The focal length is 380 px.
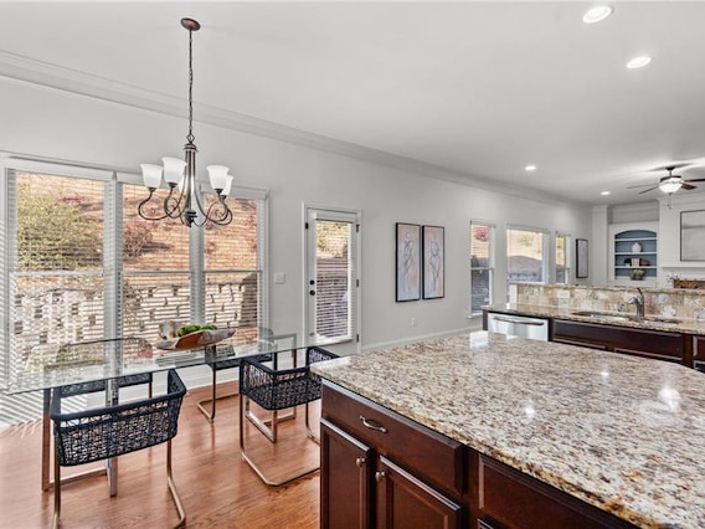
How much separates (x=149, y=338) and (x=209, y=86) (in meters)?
2.16

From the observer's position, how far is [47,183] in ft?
10.1

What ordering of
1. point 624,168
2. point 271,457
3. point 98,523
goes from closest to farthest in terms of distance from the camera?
point 98,523 → point 271,457 → point 624,168

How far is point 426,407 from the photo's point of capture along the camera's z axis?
1.10 metres

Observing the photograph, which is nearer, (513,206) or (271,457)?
(271,457)

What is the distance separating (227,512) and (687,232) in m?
9.42

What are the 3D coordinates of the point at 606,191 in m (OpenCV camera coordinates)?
(5.16, -1.48, 7.44)

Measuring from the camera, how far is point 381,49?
8.55 feet

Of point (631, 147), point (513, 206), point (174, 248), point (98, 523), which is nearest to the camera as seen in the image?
point (98, 523)

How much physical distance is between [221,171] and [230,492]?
209 centimetres

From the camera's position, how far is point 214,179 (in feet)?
9.16

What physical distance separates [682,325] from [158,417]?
3.48 m

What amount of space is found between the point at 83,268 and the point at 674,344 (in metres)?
4.58

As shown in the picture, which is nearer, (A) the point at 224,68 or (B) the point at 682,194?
(A) the point at 224,68

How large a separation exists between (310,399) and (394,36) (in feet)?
8.05

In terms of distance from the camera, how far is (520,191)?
7156 millimetres

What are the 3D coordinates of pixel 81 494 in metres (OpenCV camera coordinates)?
(-1.50, 1.28, 2.14)

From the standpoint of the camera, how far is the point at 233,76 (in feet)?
9.99

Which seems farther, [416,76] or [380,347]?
[380,347]

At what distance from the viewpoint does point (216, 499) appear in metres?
2.10

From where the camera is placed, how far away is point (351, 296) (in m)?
4.82

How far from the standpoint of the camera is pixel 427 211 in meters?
5.72

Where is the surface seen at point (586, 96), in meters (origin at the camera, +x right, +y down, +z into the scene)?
(2.08, -1.49, 3.26)
